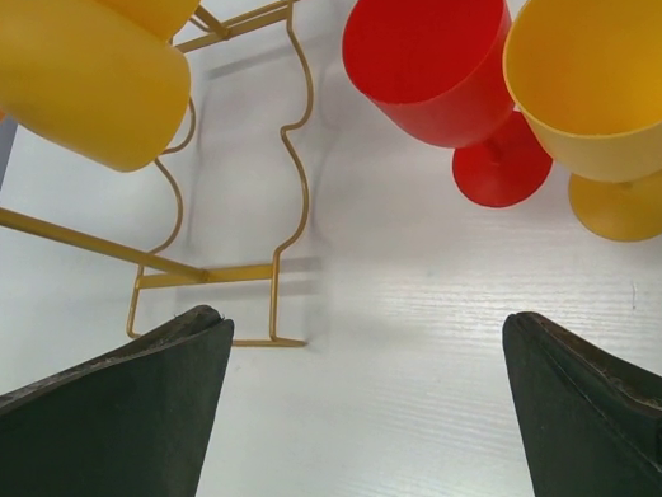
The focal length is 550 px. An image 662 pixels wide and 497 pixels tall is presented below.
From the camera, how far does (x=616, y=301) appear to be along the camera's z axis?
0.333m

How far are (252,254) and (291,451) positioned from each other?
17.4 cm

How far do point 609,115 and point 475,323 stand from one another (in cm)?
16.8

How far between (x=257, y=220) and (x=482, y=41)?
288 mm

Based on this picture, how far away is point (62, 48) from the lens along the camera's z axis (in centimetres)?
27.5

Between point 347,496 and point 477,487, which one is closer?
point 477,487

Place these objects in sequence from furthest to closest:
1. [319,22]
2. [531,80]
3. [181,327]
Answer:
[319,22], [531,80], [181,327]

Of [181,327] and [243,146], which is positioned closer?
[181,327]

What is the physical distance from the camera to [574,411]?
95mm

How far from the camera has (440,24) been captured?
28.5cm

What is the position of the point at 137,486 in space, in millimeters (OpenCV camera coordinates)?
(-33, 41, 97)

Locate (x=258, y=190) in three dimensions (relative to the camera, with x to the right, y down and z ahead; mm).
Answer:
(-66, -54, 518)

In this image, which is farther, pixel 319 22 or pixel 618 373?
pixel 319 22

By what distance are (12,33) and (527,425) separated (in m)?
0.277

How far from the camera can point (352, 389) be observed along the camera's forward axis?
0.419 meters

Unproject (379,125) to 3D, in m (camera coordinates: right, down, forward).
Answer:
(0.042, -0.104, 0.462)

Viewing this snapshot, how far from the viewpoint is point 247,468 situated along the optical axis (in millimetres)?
453

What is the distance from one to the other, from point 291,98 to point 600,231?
30.6cm

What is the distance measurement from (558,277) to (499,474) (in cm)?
13.5

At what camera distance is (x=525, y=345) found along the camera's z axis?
12.6 centimetres

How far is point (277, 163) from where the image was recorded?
1.682 ft

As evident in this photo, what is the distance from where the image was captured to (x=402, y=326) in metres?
0.409

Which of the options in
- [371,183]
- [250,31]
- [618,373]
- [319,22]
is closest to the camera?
[618,373]
